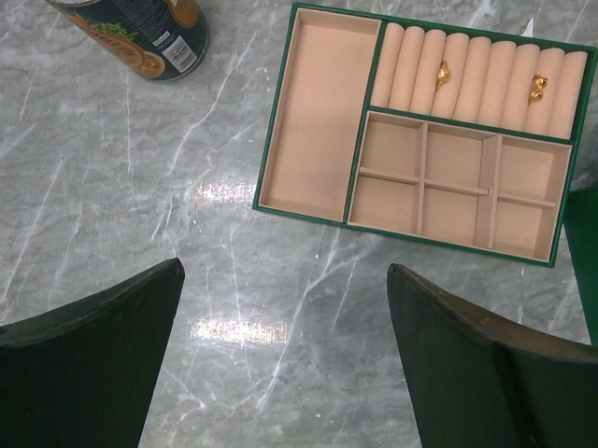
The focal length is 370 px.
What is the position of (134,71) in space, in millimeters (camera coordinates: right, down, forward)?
(-126, -120, 280)

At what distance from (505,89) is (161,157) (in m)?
0.266

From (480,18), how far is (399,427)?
0.321 m

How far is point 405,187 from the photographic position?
0.279m

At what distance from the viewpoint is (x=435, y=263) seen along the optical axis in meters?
0.279

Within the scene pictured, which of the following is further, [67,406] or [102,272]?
[102,272]

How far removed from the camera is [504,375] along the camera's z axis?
64 millimetres

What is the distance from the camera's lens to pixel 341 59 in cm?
28.3

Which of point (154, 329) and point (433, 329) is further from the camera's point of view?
point (154, 329)

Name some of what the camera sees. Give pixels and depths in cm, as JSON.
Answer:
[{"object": "tan tray", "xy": [263, 176], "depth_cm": 26.7}, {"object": "table", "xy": [111, 187], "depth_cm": 30.0}]

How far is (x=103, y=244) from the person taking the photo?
0.986ft

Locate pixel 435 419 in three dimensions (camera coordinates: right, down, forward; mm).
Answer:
(36, 51, 96)

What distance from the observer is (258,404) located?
0.291m

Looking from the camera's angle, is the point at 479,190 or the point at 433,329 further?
the point at 479,190

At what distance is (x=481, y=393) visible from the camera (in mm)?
72

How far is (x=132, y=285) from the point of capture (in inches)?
4.42

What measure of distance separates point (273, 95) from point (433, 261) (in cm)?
18.0

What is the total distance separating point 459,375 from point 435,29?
0.259 m
